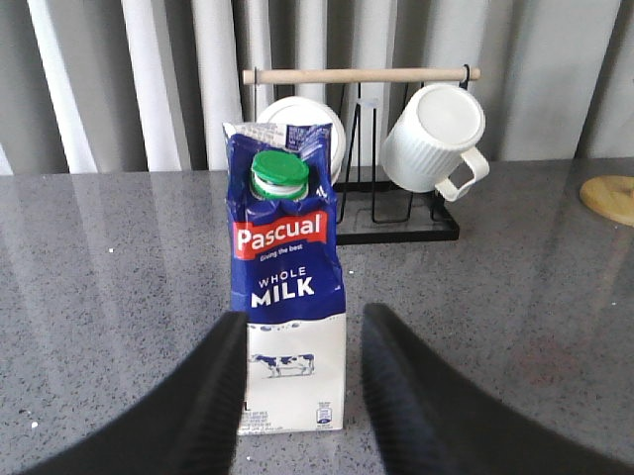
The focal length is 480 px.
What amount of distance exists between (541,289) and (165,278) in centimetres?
36.2

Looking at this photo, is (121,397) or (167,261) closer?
(121,397)

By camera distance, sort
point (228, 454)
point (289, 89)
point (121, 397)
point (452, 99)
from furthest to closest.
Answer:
1. point (289, 89)
2. point (452, 99)
3. point (121, 397)
4. point (228, 454)

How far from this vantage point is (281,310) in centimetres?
26.6

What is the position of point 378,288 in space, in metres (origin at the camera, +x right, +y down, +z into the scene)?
(0.059, 0.070, 0.465)

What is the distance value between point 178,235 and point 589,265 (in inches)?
17.25

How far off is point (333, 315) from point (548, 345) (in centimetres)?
22.7

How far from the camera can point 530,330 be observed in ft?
1.374

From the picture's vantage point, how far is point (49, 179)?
2.144ft

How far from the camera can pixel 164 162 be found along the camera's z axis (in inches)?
26.65

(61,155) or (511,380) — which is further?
(61,155)

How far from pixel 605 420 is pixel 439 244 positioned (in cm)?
22.8

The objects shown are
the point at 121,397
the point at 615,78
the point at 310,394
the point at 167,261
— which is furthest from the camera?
the point at 615,78

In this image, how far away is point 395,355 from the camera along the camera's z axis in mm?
86

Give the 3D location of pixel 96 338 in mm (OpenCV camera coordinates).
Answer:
(-183, 102, 405)

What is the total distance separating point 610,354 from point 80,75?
0.639 meters

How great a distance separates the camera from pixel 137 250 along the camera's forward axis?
51.4 cm

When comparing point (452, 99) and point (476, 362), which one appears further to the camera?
point (452, 99)

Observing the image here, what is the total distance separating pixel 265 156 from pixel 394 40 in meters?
0.454

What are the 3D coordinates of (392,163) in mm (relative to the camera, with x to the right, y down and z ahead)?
(79, -55, 511)

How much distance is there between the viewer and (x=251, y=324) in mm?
266

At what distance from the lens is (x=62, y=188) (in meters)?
0.632

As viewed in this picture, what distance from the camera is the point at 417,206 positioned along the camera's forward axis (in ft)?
1.957
